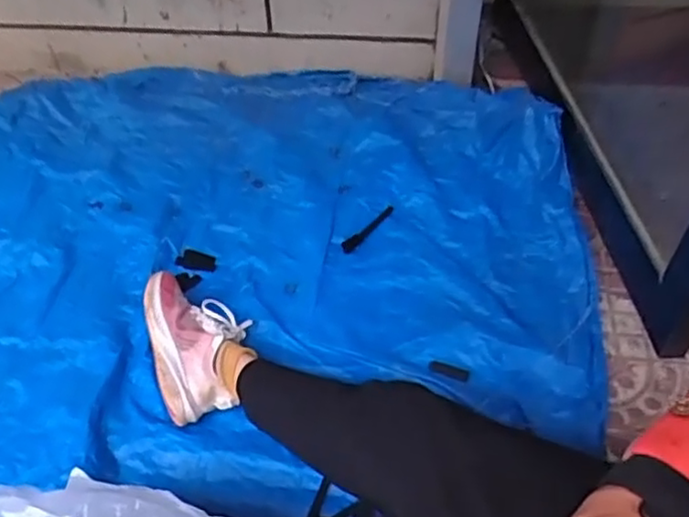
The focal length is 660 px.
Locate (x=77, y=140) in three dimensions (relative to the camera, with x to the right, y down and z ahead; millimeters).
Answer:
(-539, -238, 1313)

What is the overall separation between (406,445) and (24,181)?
0.96 metres

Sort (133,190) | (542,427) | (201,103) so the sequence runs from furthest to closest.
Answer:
(201,103)
(133,190)
(542,427)

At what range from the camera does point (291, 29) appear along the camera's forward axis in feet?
4.56

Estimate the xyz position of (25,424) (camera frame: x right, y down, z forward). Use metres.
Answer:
(-0.452, 0.234, 0.916)

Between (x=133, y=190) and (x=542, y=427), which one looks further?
(x=133, y=190)

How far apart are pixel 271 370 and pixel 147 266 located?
0.37m

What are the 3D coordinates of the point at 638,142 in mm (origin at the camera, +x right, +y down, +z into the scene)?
(639, -253, 1475)

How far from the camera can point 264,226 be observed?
1.17m

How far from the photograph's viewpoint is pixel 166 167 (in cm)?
127.8

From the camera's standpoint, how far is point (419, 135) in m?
1.34

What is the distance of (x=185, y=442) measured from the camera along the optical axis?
34.86 inches

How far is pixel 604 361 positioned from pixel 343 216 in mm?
487

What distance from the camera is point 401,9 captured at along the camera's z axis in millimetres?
1406

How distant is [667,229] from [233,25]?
971 mm

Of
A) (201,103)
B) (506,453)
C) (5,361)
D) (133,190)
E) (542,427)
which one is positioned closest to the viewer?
(506,453)

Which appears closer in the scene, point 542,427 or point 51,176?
point 542,427

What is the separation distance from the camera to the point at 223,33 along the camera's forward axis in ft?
4.59

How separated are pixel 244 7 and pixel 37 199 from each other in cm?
56.0

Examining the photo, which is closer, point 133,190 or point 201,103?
point 133,190

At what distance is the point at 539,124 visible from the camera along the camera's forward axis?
122.7 centimetres

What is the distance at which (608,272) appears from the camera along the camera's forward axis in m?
1.12

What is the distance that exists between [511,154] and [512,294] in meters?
0.33
